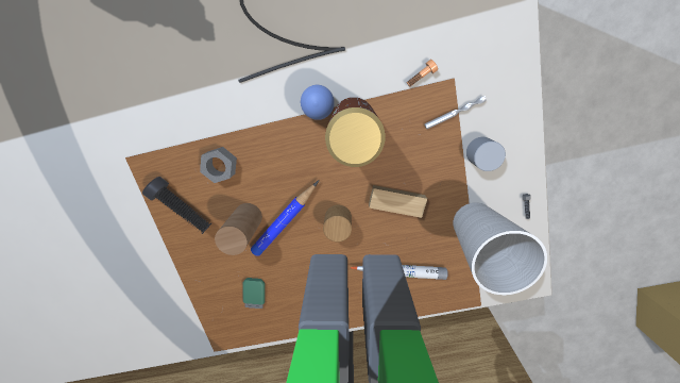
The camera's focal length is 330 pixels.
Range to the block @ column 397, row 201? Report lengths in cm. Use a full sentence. The distance from the camera to the block @ column 397, row 201 is 43.8 centimetres.
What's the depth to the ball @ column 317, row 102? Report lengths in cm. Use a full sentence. In camera coordinates, the ball @ column 317, row 102 has a depth of 37.4 centimetres.
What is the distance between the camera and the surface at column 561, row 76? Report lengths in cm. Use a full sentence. As far as I can tell, the surface at column 561, row 76 is 119.9 centimetres from the camera.
